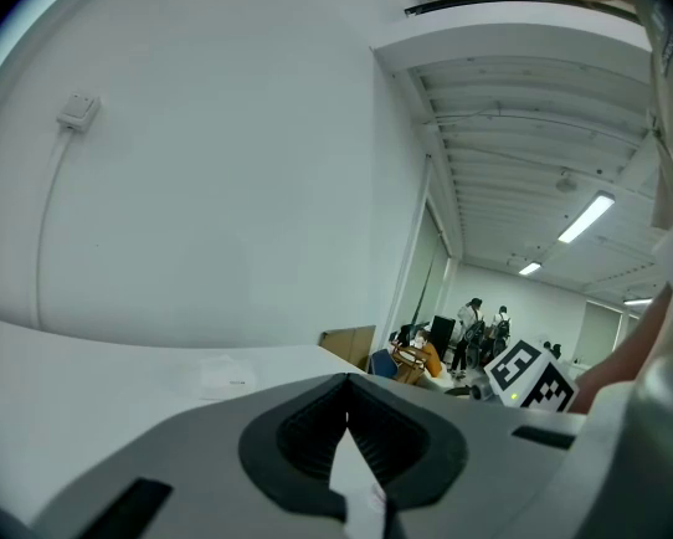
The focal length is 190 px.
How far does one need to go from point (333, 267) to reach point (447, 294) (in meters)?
4.060

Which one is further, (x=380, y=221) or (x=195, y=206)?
(x=380, y=221)

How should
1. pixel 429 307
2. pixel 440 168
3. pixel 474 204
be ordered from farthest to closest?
pixel 429 307, pixel 474 204, pixel 440 168

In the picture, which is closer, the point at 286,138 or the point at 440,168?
the point at 286,138

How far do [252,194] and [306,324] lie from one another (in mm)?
576

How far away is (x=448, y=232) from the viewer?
3.121 m

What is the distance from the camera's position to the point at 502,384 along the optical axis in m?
0.134

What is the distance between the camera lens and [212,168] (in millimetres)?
439

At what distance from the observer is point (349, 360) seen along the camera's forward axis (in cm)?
115.9

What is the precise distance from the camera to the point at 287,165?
0.609 m

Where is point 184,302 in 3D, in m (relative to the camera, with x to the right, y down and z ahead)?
(-0.426, 0.085, 0.443)

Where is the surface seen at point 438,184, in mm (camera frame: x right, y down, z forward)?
(1202, -1036, 1964)

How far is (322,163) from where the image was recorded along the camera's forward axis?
0.717m

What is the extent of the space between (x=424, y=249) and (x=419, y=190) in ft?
3.988

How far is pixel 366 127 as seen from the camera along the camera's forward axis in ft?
2.850

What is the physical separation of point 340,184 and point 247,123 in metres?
0.458

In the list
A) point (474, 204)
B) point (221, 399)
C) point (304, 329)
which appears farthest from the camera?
point (474, 204)

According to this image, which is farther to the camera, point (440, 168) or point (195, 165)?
point (440, 168)

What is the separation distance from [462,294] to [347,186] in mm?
4171

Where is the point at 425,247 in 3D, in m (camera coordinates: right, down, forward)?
(1.318, -0.339, 2.616)

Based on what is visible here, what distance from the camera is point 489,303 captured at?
3431mm

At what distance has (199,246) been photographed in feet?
1.499

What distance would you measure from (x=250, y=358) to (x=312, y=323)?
42.8cm
